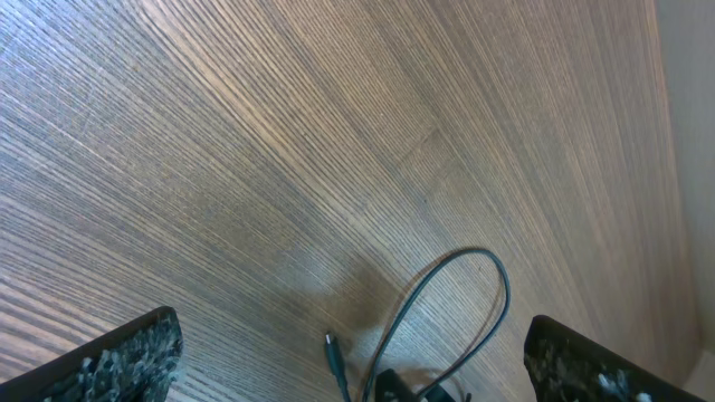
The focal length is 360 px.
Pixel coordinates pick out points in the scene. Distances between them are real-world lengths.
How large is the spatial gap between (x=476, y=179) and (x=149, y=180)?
0.753 ft

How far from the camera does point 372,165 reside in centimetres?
23.9

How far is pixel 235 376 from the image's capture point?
22.7 cm

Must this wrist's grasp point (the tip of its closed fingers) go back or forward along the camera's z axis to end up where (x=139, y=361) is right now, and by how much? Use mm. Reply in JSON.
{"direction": "back", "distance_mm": 17}

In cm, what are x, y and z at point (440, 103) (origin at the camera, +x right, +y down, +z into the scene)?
(5.8, -7.0, 25.5)

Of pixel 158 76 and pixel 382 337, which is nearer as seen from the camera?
pixel 158 76

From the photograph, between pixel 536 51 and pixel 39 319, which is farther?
pixel 536 51

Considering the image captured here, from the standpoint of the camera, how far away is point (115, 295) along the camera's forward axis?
182 millimetres

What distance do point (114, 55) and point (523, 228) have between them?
13.13 inches

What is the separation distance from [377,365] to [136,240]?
19.9 cm

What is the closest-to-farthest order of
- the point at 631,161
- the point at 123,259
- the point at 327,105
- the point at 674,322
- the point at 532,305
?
the point at 123,259, the point at 327,105, the point at 532,305, the point at 631,161, the point at 674,322

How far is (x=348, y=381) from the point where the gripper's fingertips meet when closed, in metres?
0.210

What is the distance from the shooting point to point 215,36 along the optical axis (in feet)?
0.575

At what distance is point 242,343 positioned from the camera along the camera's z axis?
0.735 feet

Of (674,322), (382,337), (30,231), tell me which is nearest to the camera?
(30,231)

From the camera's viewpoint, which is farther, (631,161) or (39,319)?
(631,161)

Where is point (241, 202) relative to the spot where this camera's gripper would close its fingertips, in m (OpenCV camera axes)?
(-0.064, -0.033, 0.107)

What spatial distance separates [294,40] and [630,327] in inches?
24.96

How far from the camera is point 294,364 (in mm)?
248

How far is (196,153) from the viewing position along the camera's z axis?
0.184 m

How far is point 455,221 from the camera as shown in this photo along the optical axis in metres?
0.292

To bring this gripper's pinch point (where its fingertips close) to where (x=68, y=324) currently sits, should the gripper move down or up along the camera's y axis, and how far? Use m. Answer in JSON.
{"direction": "down", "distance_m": 0.026}

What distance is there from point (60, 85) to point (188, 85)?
50mm

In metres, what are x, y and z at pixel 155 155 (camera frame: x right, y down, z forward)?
(-0.098, -0.023, 0.175)

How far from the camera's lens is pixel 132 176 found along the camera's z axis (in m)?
0.173

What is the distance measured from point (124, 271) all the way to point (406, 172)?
178mm

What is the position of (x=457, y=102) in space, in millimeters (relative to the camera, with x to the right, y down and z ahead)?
(72, -73, 263)
